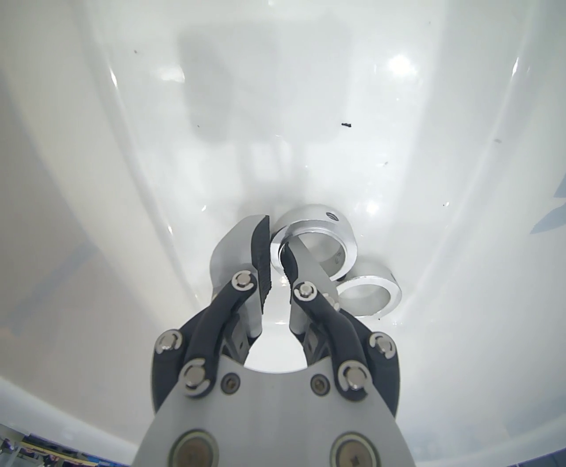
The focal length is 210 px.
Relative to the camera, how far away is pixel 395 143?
9.4 centimetres

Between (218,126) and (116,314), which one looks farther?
(116,314)

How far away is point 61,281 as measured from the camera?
11.6 centimetres

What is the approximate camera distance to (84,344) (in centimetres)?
12.5

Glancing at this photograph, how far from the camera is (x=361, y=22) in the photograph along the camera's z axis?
0.232ft

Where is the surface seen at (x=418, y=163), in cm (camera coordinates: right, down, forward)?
(6.8, -3.5, 9.9)

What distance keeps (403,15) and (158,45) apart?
9.3 centimetres

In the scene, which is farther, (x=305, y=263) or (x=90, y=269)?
(x=90, y=269)

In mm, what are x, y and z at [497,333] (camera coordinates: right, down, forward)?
(207, 91, 180)

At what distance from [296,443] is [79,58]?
0.157 m

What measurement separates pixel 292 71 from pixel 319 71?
0.011m

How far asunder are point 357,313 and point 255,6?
171mm

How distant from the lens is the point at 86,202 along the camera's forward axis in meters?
0.120

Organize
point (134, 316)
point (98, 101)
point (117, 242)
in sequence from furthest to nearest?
point (134, 316), point (117, 242), point (98, 101)

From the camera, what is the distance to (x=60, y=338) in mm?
112

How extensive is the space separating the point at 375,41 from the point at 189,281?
0.555 ft

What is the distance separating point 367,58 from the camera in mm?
77

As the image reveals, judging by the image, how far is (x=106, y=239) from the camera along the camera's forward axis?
137 mm

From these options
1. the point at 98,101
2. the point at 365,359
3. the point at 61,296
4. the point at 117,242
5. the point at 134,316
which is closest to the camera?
the point at 365,359

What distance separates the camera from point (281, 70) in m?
0.081

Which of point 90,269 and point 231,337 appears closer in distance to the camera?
point 231,337

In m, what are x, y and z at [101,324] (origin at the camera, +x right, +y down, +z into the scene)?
(-0.121, 0.061, 0.140)

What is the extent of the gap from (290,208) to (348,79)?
0.062 metres
